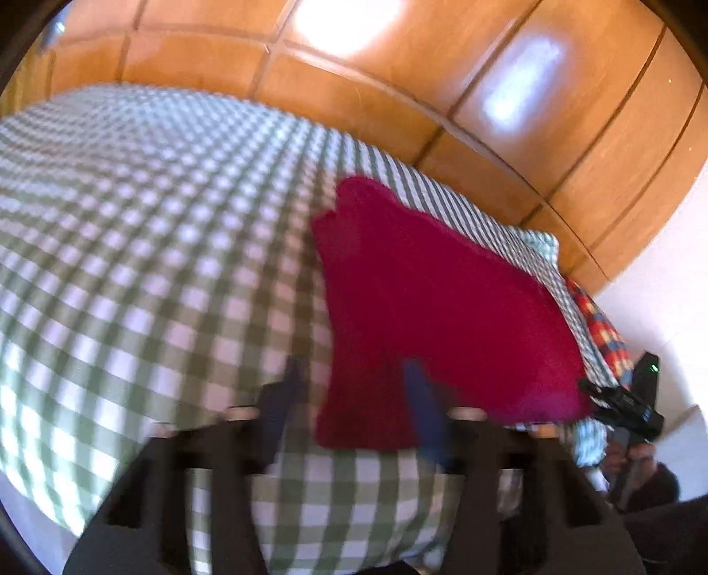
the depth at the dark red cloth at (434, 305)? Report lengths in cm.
It's 24.5 centimeters away.
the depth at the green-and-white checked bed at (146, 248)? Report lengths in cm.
It's 16.1 centimeters away.
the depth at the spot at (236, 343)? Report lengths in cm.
It's 15.9 centimeters away.
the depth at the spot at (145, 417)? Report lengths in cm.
It's 10.3 centimeters away.
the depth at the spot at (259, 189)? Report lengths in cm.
It's 26.4 centimeters away.
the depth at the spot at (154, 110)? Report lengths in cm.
It's 26.7 centimeters away.
